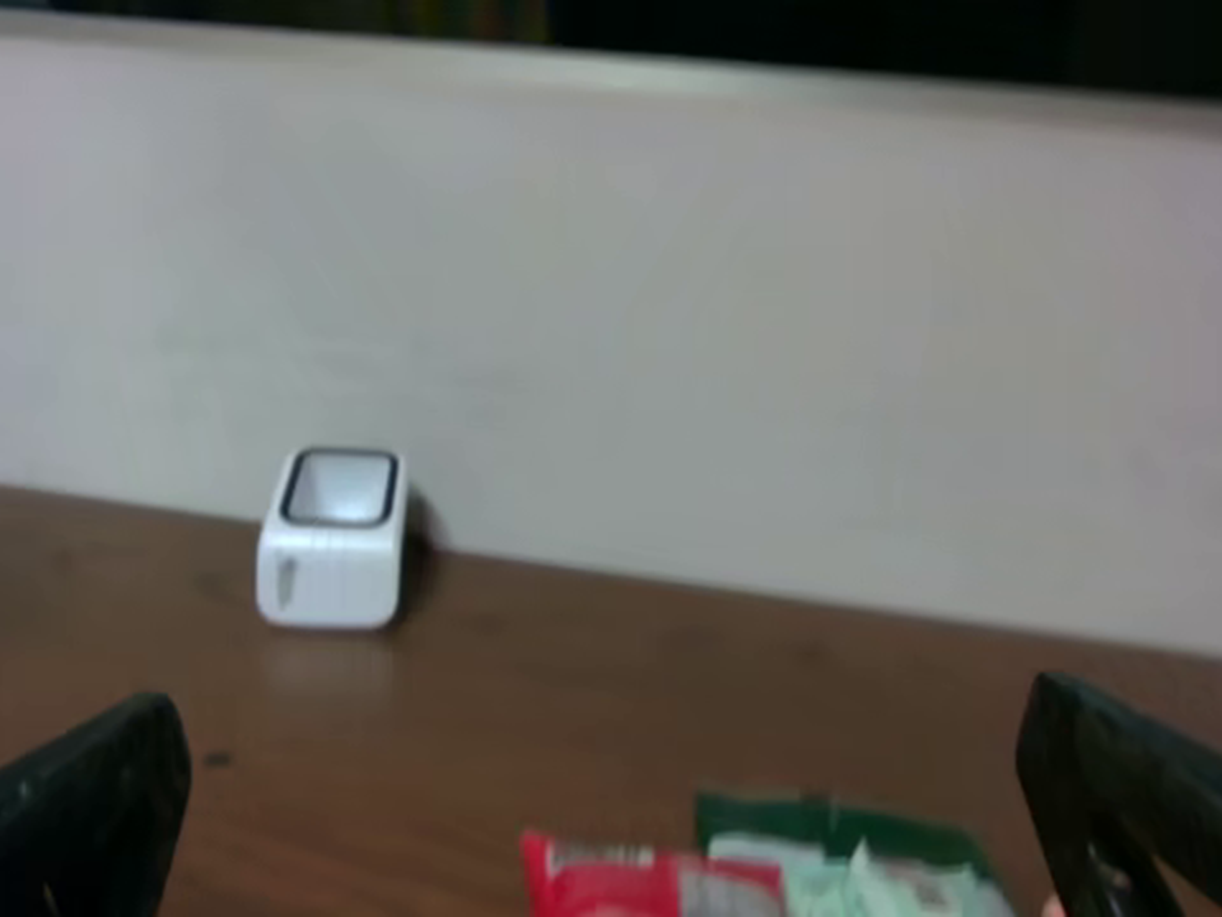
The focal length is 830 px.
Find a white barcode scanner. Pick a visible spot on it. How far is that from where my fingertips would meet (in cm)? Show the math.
Where the fingertips would meet: at (586, 758), depth ≈ 9.5 cm
White barcode scanner: at (332, 526), depth ≈ 52.5 cm
Ahead = object depth - fingertip depth = 52.5 - 9.5 = 43.0 cm
Right of the fingertips ≈ -16.2 cm
Down from the fingertips ≈ 1.0 cm
Distance = sqrt(ahead^2 + right^2 + down^2) = sqrt(43.0^2 + (-16.2)^2 + 1.0^2) = 46.0 cm
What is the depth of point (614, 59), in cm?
56.2
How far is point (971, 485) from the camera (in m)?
0.599
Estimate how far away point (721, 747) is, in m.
0.456
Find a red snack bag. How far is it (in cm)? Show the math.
Position in the image: (586, 880)
Edges: (528, 874), (777, 874)
Size in pixels = 777 - 528 = 249 px
Actual size ≈ 10.1 cm
Distance = focal length * actual size / size in pixels = 830 * 10.1 / 249 = 33.7 cm
